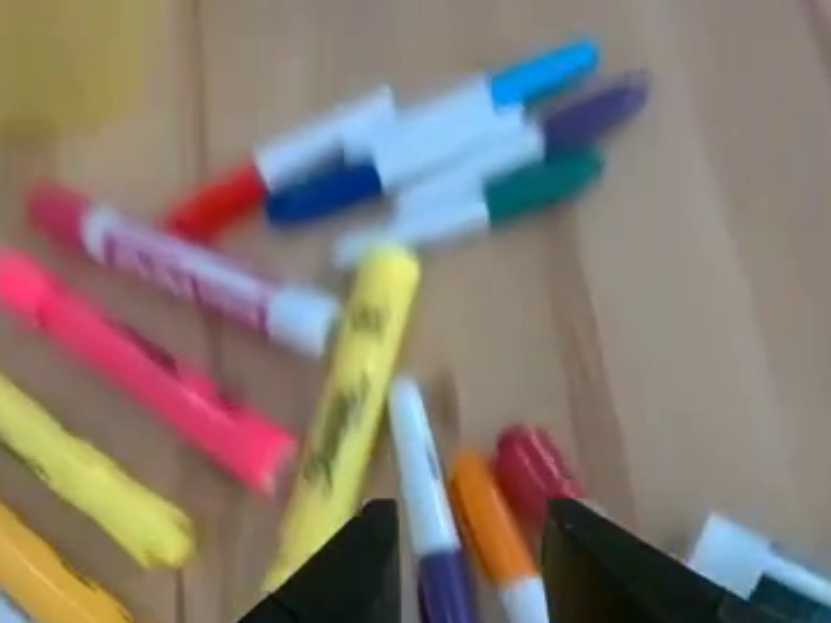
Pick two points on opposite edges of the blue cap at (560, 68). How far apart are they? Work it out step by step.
Real size ≈ 3.6 cm
Edges: (493, 95), (598, 53)
Size in pixels = √((598 - 493)² + (95 - 53)²) = 113 px
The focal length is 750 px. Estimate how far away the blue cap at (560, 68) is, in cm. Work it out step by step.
Distance = focal length × real size / size in pixels = 750 × 3.6 / 113 = 23.9 cm
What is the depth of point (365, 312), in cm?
21.6
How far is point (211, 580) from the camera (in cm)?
21.3
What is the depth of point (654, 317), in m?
0.220
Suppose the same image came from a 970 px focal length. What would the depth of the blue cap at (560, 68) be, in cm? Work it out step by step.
Distance = focal length × real size / size in pixels = 970 × 3.6 / 113 = 30.9 cm
